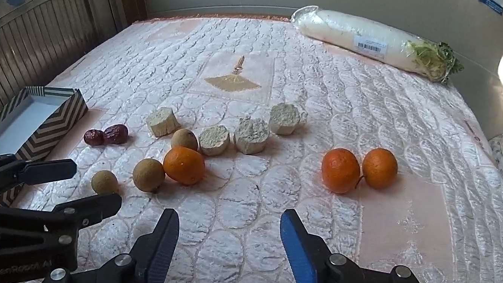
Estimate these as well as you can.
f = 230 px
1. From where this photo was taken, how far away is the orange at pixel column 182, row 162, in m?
0.169 m
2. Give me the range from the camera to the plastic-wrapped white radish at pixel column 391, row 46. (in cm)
27.7 cm
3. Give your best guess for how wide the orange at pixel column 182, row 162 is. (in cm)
3.3 cm
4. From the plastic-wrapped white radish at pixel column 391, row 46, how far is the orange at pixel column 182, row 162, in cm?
37.5 cm
